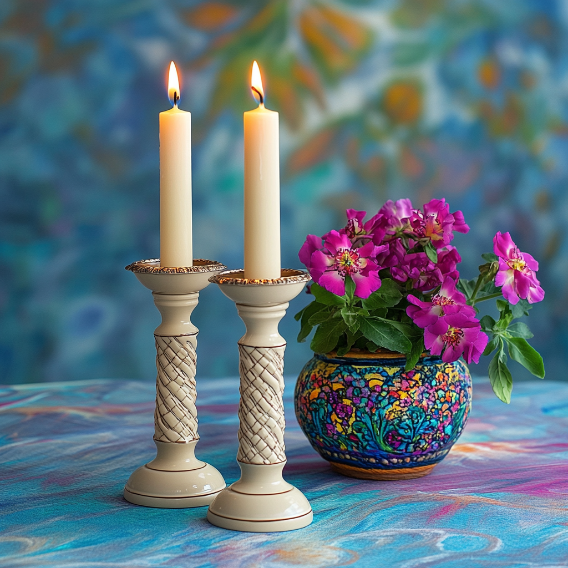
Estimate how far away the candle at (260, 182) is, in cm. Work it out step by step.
Edges: (256, 61), (257, 278)
Real size ≈ 14.1 cm
Apparent size = sqrt((257 - 256)^2 + (278 - 61)^2) = 217 px
Focal length ≈ 1780 px
Distance = focal length * real size / apparent size = 1780 * 14.1 / 217 = 115.7 cm
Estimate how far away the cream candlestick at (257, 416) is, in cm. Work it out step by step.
Edges: (260, 280), (258, 531)
Real size ≈ 16.4 cm
Apparent size = sqrt((260 - 258)^2 + (531 - 280)^2) = 251 px
Distance = focal length * real size / apparent size = 1780 * 16.4 / 251 = 116.3 cm
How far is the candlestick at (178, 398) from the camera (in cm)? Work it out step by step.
Edges: (175, 268), (174, 507)
Real size ≈ 16.4 cm
Apparent size = sqrt((175 - 174)^2 + (507 - 268)^2) = 239 px
Distance = focal length * real size / apparent size = 1780 * 16.4 / 239 = 122.1 cm
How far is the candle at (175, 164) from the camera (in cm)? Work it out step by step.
Edges: (174, 62), (172, 267)
Real size ≈ 14.0 cm
Apparent size = sqrt((174 - 172)^2 + (267 - 62)^2) = 205 px
Distance = focal length * real size / apparent size = 1780 * 14.0 / 205 = 121.6 cm
